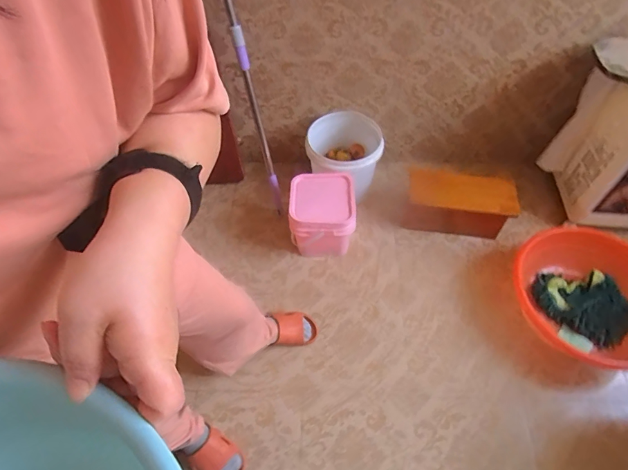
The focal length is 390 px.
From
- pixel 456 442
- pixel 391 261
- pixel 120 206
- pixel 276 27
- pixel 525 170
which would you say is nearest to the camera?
pixel 120 206

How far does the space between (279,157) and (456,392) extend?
41.82 inches

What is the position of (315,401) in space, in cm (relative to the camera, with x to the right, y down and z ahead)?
(0.5, 46.8, 109.8)

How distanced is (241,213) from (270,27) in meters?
0.626

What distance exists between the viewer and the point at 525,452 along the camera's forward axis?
1023 mm

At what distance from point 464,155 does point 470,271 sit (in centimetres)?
47.4

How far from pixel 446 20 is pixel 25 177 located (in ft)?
4.007

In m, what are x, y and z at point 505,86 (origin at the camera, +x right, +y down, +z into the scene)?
(0.657, -0.508, 1.340)

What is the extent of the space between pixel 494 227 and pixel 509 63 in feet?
1.712

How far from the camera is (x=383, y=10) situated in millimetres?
1127

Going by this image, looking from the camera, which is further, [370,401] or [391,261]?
[391,261]

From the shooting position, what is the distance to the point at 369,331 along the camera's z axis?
1.213 m

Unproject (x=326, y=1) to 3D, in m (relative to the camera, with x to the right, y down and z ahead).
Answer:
(0.035, -0.666, 1.117)

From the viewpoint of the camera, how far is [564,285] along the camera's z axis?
1233 millimetres

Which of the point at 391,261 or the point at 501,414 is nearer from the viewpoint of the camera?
the point at 501,414

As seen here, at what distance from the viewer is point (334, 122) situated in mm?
1438

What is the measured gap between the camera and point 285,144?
1.551 meters

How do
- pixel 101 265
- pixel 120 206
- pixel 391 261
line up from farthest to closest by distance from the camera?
pixel 391 261, pixel 120 206, pixel 101 265

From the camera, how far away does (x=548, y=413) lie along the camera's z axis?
3.494ft

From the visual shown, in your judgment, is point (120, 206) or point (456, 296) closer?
point (120, 206)

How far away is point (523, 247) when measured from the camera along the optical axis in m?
1.346

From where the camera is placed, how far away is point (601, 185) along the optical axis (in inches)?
49.40

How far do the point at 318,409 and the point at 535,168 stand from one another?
117.7cm
